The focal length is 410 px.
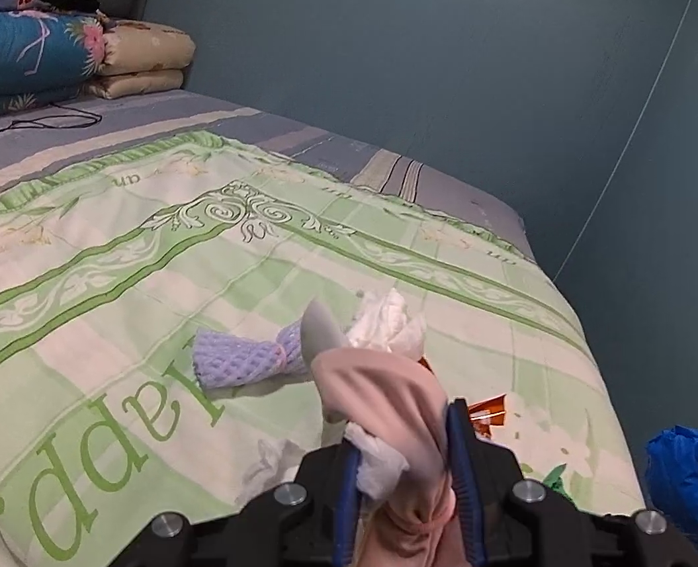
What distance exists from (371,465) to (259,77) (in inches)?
78.06

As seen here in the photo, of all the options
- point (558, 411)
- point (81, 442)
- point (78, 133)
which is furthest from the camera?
point (78, 133)

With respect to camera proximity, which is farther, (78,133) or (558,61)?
(558,61)

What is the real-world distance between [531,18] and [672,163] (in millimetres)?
848

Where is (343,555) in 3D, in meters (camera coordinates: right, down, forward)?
(-0.003, 0.049, 0.063)

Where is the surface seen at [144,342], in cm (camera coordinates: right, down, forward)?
(-18.6, 4.9, 33.1)

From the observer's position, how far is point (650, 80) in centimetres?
125.2

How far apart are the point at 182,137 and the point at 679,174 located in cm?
144.5

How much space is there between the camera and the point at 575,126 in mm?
1456

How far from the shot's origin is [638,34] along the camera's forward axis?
1.186 m

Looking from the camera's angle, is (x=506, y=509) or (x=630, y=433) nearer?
(x=506, y=509)

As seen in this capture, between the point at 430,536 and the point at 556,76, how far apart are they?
1811 mm

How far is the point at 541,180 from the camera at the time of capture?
1.593 meters

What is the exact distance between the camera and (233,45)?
66.61 inches

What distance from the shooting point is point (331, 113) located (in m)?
1.727

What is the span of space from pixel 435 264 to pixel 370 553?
1.834 feet

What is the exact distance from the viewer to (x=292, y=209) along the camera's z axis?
0.688 metres

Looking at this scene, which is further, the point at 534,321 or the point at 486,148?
the point at 486,148

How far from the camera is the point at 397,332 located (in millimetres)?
137

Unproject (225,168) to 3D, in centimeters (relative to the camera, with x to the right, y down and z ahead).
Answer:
(-24.9, -23.0, 76.7)

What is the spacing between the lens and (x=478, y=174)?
5.468 ft

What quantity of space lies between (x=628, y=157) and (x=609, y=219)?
12.04 inches

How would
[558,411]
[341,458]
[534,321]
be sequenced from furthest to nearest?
[534,321] > [558,411] > [341,458]
